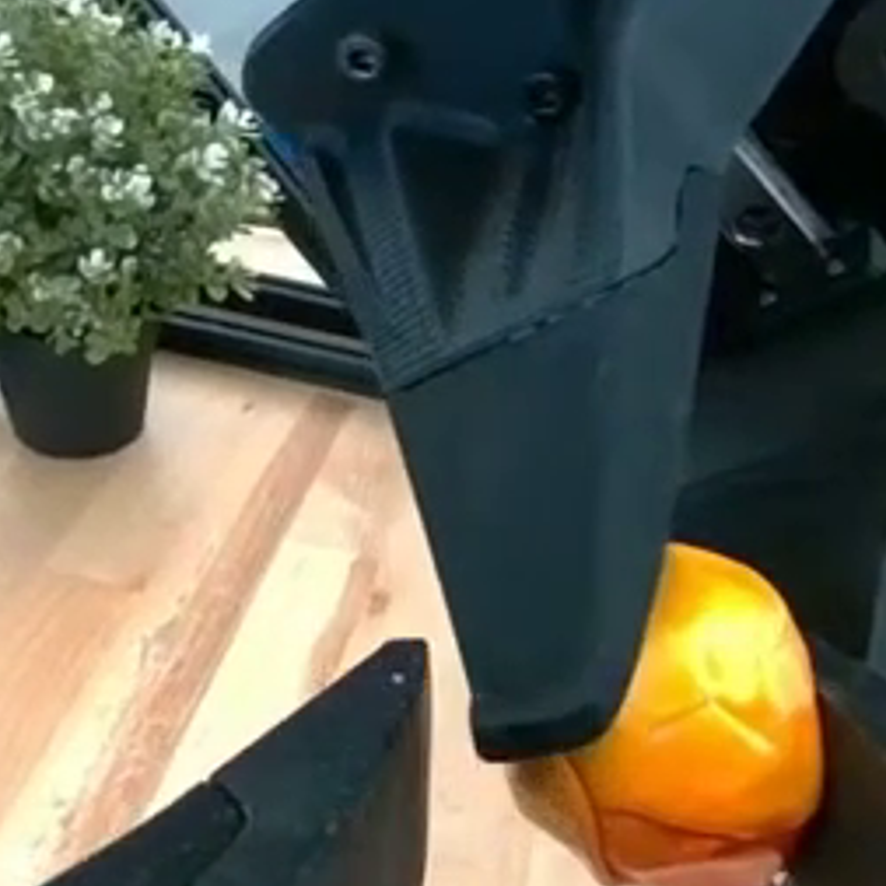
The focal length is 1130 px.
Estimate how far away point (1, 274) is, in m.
0.44
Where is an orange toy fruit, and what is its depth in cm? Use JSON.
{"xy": [677, 800], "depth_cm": 8.8}
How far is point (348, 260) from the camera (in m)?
0.11
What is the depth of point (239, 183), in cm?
49.6
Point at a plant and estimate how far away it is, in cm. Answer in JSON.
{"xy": [40, 187], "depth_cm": 43.9}
